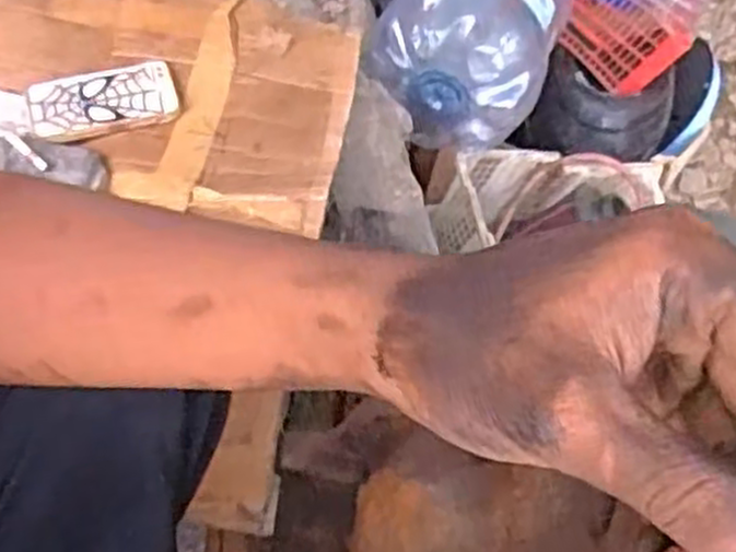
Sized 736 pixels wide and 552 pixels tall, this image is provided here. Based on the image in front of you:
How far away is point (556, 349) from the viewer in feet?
0.669

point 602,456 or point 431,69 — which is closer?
point 602,456

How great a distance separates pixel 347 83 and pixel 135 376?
2.266 feet

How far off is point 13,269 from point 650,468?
21.2 cm

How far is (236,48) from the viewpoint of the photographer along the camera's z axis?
910mm

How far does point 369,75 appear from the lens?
1.100 metres

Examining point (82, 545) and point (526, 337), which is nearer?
point (526, 337)

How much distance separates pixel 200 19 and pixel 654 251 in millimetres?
810

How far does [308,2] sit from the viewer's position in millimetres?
1228

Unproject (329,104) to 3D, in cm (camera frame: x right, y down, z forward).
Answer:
(-4.3, -18.9, 92.8)

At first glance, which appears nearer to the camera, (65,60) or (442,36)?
(65,60)

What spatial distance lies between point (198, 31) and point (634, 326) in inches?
31.72

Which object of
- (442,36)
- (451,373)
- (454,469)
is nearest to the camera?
(451,373)

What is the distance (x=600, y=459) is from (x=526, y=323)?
36mm

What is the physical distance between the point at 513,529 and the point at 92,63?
0.671 meters

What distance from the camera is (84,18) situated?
920 mm

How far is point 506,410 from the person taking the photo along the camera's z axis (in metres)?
0.204

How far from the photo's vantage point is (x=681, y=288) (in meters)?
0.205

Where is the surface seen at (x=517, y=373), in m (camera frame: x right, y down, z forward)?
(0.035, 0.023, 0.204)

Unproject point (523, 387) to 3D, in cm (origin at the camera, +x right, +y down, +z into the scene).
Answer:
(3.6, 2.6, 20.2)

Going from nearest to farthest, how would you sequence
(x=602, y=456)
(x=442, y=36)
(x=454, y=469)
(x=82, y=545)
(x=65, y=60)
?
(x=602, y=456) < (x=82, y=545) < (x=454, y=469) < (x=65, y=60) < (x=442, y=36)

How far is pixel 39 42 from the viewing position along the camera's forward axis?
89.5 centimetres

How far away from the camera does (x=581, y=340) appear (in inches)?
8.09
